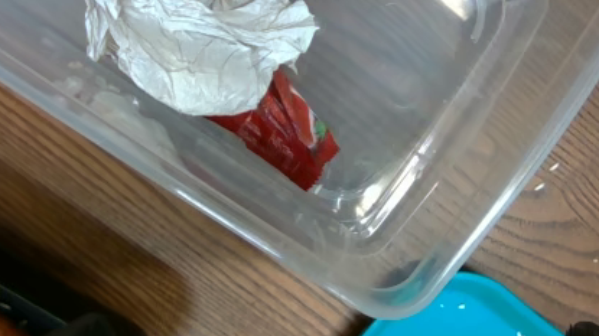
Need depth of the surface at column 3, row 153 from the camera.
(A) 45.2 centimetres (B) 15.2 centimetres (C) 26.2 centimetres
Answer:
C
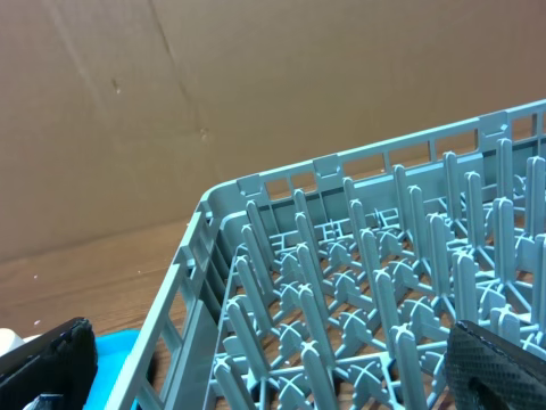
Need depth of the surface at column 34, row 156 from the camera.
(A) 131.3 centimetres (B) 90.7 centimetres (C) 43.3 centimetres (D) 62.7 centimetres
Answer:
D
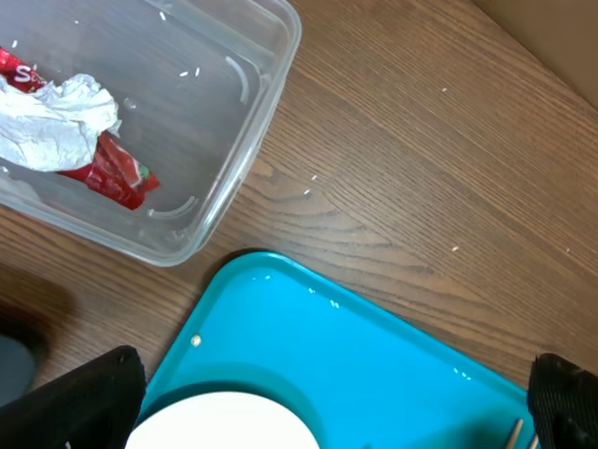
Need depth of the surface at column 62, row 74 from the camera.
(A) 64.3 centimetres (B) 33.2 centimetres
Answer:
B
